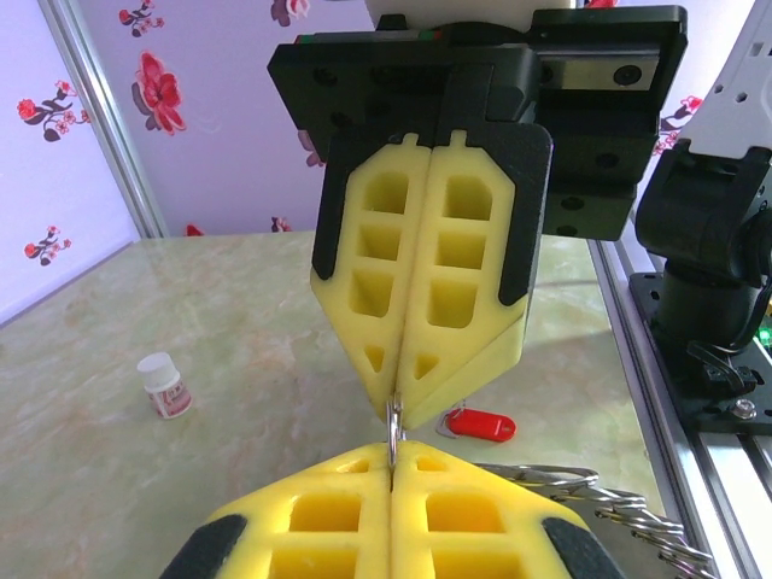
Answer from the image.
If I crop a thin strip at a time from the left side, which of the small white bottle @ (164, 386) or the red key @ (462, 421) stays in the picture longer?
The red key.
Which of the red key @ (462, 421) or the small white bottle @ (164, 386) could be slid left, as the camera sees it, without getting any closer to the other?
The small white bottle.
